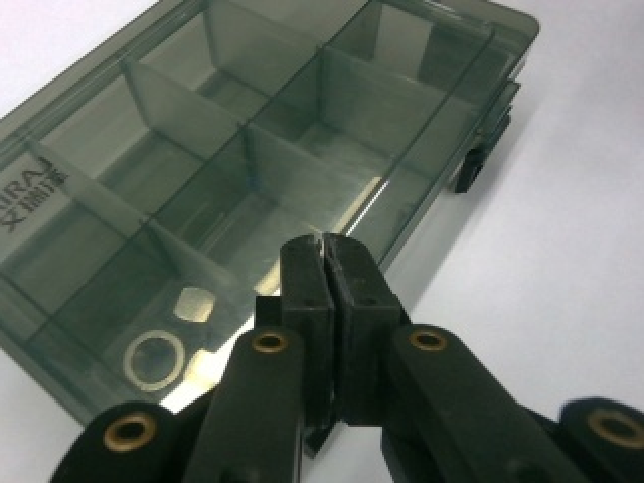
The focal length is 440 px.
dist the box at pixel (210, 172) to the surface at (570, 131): 0.165 m
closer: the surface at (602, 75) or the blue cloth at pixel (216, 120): not in view
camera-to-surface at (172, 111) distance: 0.172 m
